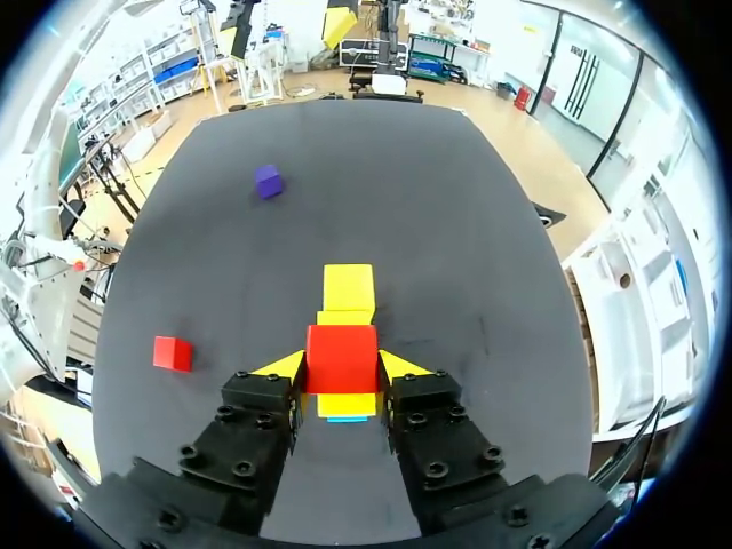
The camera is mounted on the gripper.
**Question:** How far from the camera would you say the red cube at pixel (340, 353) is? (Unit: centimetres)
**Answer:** Roughly 10.2 centimetres

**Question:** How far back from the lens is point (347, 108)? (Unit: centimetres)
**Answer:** Roughly 44.3 centimetres

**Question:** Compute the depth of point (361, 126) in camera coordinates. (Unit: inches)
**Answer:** Roughly 15.8 inches

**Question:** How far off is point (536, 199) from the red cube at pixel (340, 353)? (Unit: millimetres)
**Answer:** Roughly 2129 millimetres

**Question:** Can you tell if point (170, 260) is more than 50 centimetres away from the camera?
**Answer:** No

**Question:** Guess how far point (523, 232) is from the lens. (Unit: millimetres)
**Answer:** Roughly 287 millimetres

